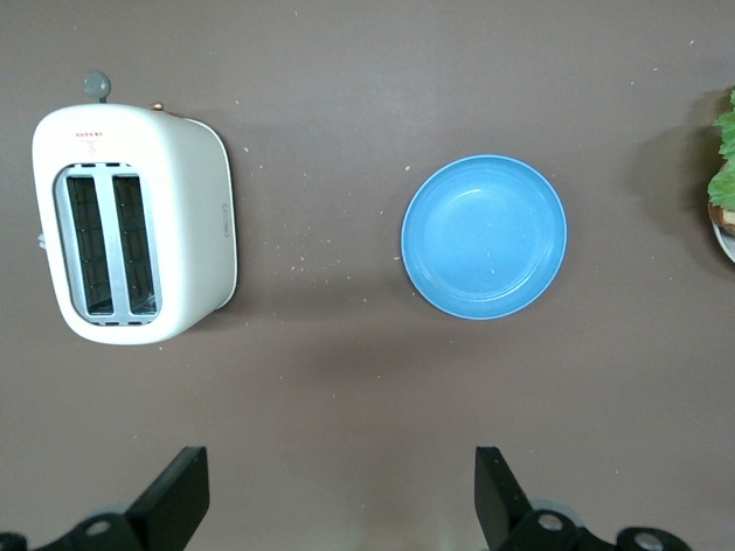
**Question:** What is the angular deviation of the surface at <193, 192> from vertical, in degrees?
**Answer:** 3°.

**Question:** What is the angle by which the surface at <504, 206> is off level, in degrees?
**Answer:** 3°.

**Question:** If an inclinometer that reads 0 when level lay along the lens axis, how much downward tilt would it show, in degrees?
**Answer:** 79°.

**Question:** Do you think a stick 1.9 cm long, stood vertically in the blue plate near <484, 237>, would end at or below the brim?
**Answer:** No.

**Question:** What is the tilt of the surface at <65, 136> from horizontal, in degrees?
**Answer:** 10°.

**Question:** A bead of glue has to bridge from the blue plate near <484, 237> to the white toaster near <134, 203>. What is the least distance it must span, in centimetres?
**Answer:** 20.1 cm.

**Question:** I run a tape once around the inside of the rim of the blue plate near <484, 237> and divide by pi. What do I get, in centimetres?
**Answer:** 18.6 cm.

